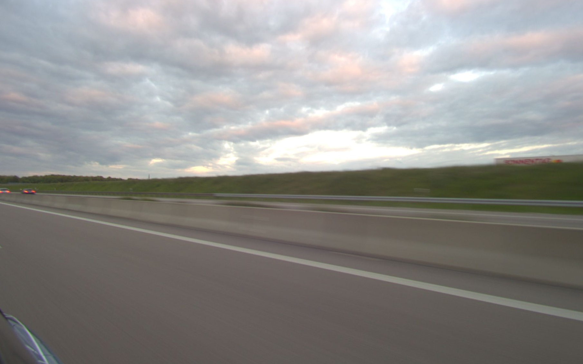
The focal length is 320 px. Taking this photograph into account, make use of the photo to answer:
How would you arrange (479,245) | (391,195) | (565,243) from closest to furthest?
(565,243) < (479,245) < (391,195)

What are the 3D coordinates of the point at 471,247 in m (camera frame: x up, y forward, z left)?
(-1.08, 5.44, -3.03)

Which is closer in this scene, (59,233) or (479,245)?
(479,245)

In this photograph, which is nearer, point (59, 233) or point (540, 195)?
point (59, 233)

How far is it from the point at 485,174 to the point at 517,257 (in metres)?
25.0

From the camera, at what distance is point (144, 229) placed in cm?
1153

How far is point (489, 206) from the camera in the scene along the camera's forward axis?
23072 millimetres

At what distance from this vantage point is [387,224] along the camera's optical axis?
6413 mm

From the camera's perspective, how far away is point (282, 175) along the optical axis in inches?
1702

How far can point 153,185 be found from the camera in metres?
64.3

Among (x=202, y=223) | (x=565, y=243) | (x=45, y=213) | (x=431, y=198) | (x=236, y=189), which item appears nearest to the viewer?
(x=565, y=243)

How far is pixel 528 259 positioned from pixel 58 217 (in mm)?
19723

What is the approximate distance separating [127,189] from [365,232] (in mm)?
72765

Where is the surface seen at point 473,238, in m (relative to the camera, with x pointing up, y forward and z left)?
(-0.93, 5.41, -3.06)

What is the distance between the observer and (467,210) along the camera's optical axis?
22.6m

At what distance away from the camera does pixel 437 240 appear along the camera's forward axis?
19.0ft

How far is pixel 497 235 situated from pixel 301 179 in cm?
3492

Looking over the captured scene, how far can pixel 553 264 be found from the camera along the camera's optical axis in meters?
4.69

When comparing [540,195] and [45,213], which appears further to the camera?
[540,195]

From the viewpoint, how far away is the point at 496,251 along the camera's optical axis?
5190 millimetres

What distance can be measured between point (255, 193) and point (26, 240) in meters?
32.5

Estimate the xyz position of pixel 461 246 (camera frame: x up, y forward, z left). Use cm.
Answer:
(-107, 551, -289)

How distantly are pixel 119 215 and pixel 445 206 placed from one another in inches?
879
